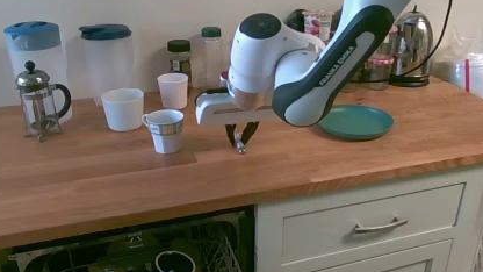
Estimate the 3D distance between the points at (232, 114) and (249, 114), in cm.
3.5
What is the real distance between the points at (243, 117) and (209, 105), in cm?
8.9
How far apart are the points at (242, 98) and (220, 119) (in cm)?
9.1
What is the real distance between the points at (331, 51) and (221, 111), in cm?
30.5
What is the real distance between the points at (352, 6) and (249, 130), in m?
0.418
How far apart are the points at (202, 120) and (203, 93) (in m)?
0.065
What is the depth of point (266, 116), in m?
0.964
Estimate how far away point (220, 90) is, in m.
0.887
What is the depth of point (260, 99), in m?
0.872
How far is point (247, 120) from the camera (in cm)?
95.9
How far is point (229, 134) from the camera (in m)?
0.998
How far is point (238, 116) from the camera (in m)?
0.943
